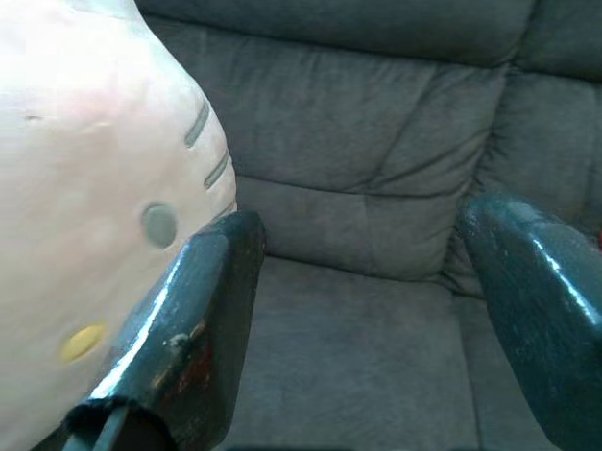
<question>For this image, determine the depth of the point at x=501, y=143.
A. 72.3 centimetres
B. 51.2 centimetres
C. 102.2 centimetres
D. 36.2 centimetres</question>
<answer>B</answer>
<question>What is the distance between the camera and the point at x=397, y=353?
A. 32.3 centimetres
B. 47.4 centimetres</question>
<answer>B</answer>
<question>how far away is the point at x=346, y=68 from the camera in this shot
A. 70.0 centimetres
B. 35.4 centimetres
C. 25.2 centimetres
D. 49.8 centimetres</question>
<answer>D</answer>
